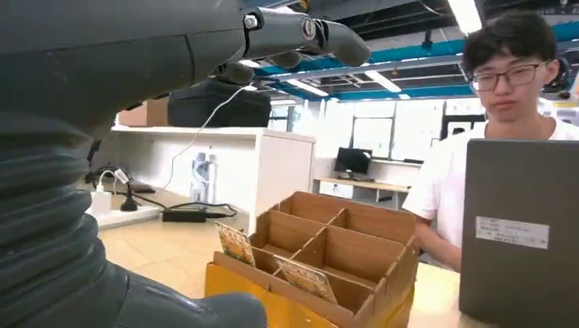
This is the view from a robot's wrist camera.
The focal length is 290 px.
Q: What's the distance from my viewpoint to pixel column 547, row 34?
A: Its depth is about 535 millimeters.
Q: What's the distance from my viewpoint to pixel column 392, row 214?
A: Its depth is about 376 millimeters.
Q: What's the distance from my viewpoint to pixel column 410, row 223?
A: Its depth is about 363 millimeters.
Q: Any idea how far pixel column 547, row 34 is from pixel column 410, row 223?
A: Best guess: 483 millimeters.
